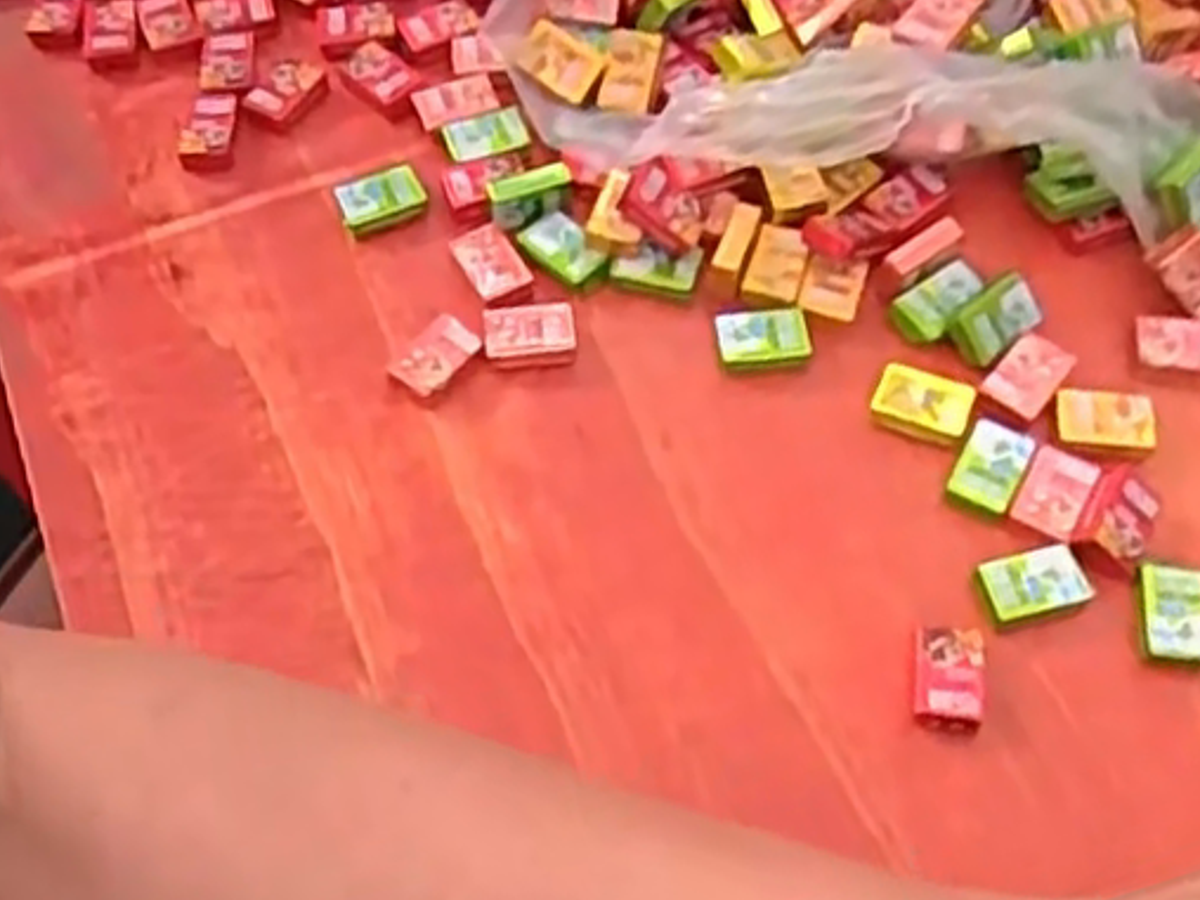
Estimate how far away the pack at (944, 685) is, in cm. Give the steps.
Endpoints: (949, 627), (949, 729)
Real size ≈ 2.6 cm
Size in pixels = 729 − 627 = 102 px
Focal length ≈ 1430 px
Distance = focal length × real size ÷ size in pixels = 1430 × 2.6 ÷ 102 = 36.5 cm
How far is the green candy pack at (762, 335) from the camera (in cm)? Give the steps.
Endpoints: (715, 342), (810, 335)
Real size ≈ 2.8 cm
Size in pixels = √((810 − 715)² + (342 − 335)²) = 95 px
Distance = focal length × real size ÷ size in pixels = 1430 × 2.8 ÷ 95 = 42.1 cm
